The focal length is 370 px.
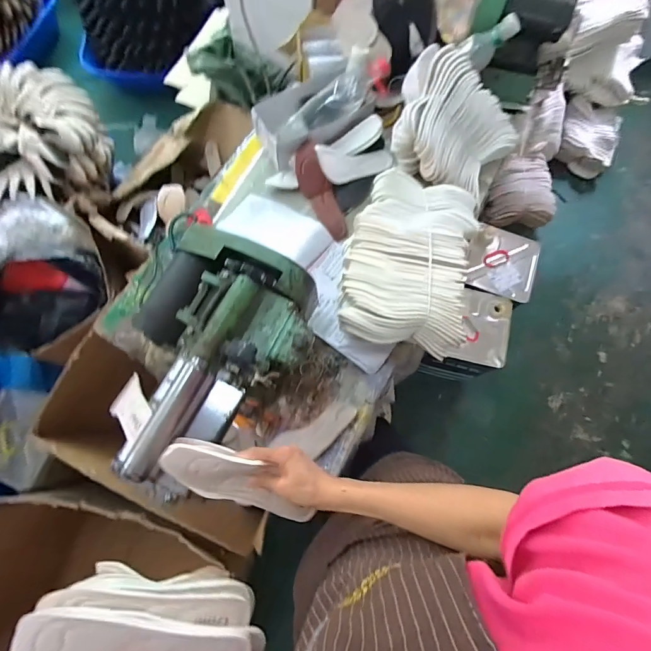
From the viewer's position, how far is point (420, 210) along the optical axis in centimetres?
77.5

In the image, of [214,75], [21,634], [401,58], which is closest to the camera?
[21,634]

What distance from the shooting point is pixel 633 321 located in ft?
5.080

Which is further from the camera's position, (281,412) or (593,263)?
(593,263)

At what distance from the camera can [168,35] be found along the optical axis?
1619mm

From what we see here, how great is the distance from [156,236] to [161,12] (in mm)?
1105

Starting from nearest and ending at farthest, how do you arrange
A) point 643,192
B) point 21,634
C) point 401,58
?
point 21,634 → point 401,58 → point 643,192

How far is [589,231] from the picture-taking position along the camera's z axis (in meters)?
1.614

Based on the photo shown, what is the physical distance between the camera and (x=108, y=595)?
38.3 cm

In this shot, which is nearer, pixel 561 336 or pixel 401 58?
pixel 401 58

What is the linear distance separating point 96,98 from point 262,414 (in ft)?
5.960

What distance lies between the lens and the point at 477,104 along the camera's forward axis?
2.663ft

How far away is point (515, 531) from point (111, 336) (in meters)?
0.804

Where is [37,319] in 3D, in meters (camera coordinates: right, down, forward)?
(-0.833, -0.017, 1.070)

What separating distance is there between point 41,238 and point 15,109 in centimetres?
52.8

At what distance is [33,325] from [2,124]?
678mm

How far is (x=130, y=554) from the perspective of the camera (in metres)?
1.186

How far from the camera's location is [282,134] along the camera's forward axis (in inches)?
34.27

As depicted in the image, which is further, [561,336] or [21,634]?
[561,336]

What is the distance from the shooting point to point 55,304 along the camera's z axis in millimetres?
1063

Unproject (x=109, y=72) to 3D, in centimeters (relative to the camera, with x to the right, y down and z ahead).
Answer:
(-100.0, -117.2, 171.2)

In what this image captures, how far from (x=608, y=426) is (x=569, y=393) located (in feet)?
0.731

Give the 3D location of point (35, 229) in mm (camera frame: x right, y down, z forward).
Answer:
(-892, -296, 1138)
